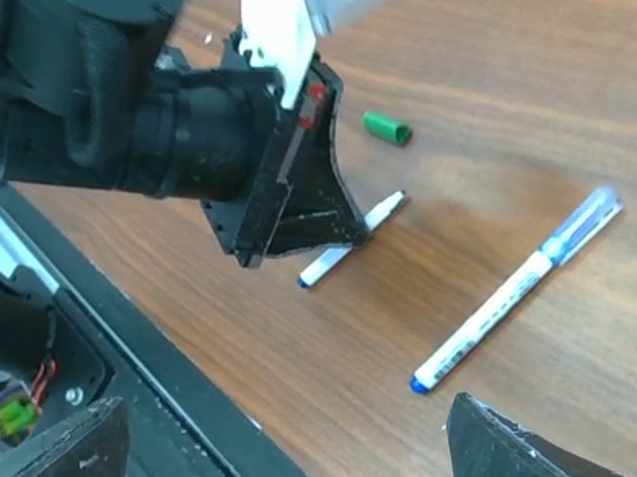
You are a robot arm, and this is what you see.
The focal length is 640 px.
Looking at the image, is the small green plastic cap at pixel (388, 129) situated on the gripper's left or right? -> right
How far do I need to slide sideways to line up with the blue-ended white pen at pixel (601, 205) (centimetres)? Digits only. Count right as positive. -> 14.9
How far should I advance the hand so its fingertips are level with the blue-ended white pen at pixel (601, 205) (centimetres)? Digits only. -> 15.9
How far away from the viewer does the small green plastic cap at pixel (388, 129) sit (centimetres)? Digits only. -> 38.7
